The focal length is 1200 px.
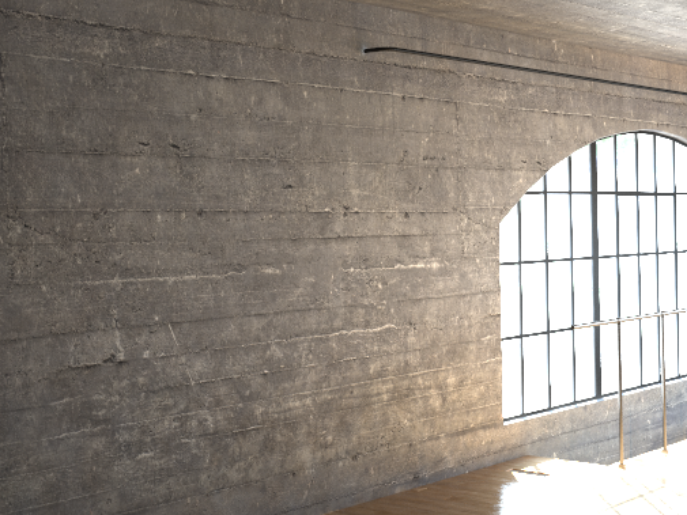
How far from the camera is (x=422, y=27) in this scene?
254 inches

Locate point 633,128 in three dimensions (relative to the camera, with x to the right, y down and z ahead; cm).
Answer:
(198, -89, 836)

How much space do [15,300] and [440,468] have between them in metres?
2.92

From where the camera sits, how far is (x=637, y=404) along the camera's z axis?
27.5 feet

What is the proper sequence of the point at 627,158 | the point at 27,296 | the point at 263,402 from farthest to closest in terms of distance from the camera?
the point at 627,158 > the point at 263,402 > the point at 27,296

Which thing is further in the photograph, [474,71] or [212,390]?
[474,71]

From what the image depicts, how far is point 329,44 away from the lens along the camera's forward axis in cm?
586

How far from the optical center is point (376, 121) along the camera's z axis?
6149mm

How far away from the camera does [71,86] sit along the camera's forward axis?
465cm

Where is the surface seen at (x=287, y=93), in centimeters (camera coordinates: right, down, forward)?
(-26, -78, 563)

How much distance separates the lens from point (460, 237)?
22.1ft

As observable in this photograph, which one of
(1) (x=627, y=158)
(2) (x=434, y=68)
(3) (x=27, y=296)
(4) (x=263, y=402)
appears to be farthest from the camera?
(1) (x=627, y=158)

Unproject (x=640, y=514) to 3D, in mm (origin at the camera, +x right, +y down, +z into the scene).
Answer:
(1394, 1210, 5823)

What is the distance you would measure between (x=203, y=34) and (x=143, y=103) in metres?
0.48

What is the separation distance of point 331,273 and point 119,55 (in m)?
1.63

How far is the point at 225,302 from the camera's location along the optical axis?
17.4 feet

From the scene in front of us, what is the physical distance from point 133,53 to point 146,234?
0.75m

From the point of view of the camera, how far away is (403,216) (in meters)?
6.33

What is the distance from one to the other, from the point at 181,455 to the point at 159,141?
1340 millimetres

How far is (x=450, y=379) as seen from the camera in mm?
6668

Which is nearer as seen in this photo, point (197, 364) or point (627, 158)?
point (197, 364)

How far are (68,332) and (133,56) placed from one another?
1.17 m

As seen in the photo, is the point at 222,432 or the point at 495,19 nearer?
the point at 222,432
